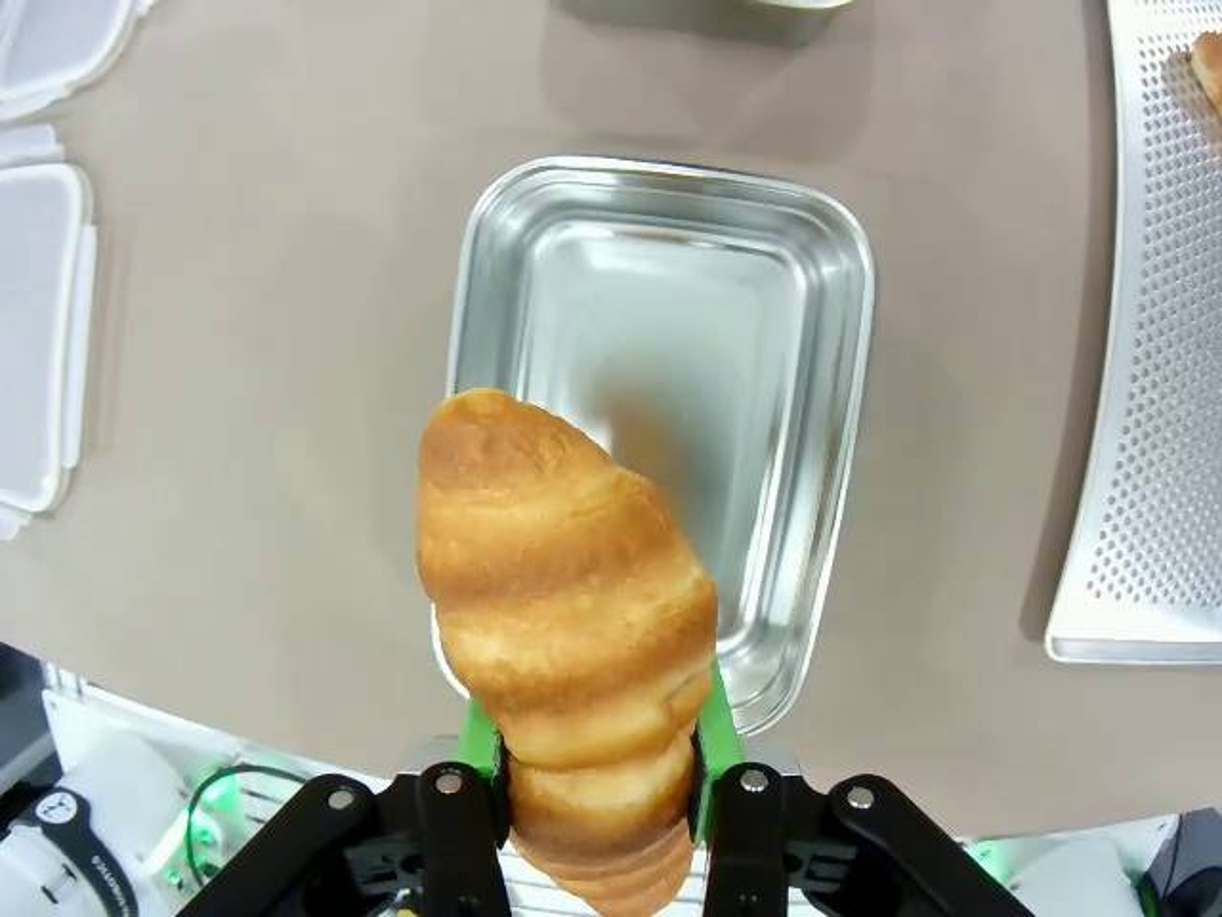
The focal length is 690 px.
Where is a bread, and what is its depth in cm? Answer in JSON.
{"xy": [564, 612], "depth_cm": 10.7}
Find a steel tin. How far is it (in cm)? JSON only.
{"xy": [764, 383], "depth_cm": 25.7}
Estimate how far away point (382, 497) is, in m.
0.28
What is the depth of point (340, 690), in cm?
30.1
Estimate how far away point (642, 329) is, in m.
0.26
